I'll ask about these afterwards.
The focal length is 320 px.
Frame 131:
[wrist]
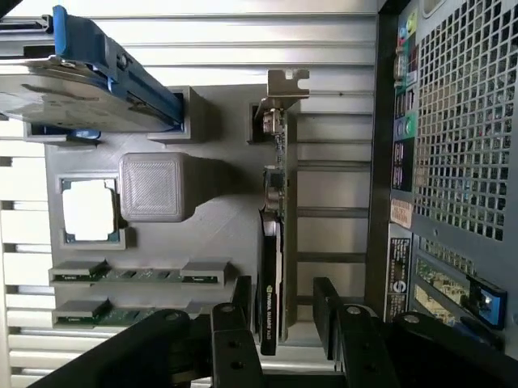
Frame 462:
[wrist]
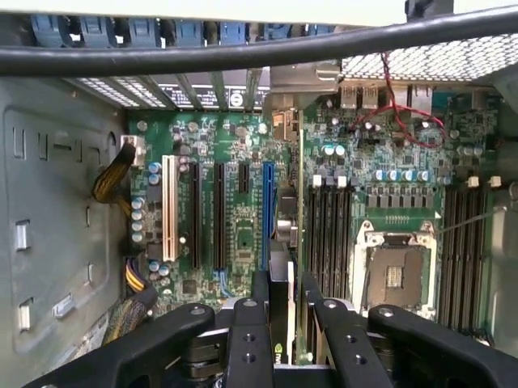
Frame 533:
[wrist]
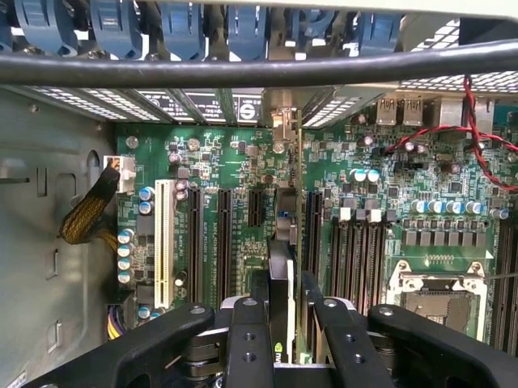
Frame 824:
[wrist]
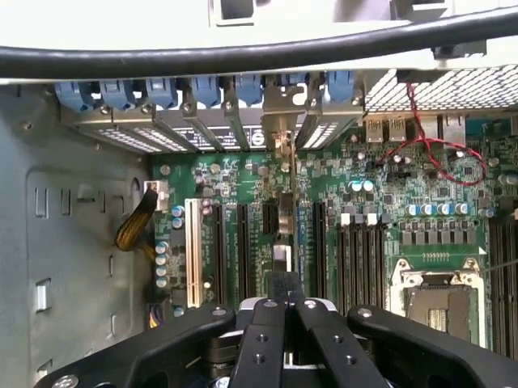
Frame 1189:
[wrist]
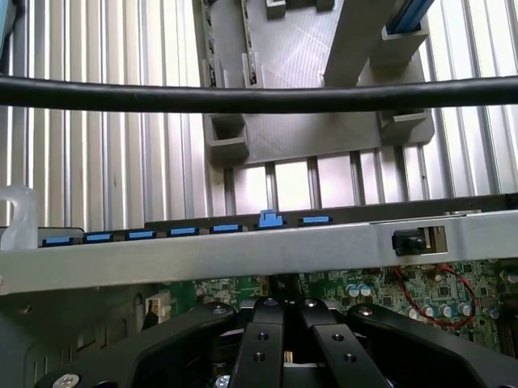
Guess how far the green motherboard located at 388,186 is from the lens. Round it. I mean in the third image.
about 9 inches

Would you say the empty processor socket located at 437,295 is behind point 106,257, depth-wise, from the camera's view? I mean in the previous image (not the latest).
yes

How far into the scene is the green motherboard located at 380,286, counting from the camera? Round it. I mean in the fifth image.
about 10 inches

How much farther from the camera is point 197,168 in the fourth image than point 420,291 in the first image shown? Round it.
2 inches

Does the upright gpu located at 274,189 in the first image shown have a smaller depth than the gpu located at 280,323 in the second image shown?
no

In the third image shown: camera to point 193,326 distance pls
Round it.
about 4 inches

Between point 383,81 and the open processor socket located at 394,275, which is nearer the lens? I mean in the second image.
point 383,81

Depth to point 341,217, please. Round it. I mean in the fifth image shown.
about 11 inches

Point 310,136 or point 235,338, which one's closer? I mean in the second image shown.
point 235,338

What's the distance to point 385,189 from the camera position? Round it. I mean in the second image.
about 11 inches

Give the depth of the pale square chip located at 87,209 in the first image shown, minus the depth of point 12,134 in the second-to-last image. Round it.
5 inches

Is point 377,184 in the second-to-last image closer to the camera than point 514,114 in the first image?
no

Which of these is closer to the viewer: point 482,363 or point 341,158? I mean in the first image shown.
point 482,363

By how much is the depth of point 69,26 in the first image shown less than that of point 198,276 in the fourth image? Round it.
6 inches

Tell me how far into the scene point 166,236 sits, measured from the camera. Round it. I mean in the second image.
about 10 inches

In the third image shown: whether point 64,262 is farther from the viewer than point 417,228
no

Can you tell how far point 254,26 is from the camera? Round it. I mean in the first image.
about 10 inches

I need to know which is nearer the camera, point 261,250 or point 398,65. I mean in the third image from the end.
point 398,65

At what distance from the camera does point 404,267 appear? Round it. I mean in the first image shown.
about 10 inches

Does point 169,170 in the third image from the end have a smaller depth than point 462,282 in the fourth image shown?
yes

